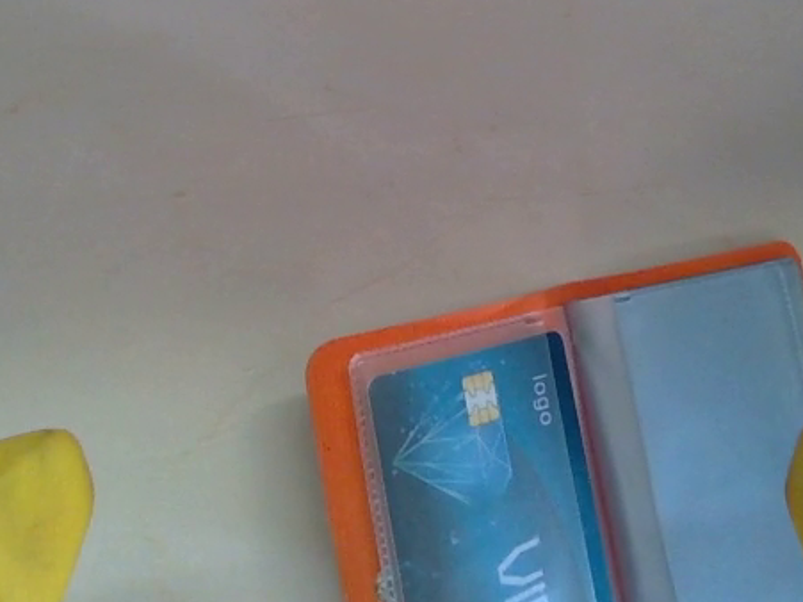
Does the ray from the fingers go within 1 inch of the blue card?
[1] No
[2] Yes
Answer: [1] No
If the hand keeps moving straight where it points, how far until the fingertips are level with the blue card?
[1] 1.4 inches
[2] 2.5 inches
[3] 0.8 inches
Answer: [1] 1.4 inches
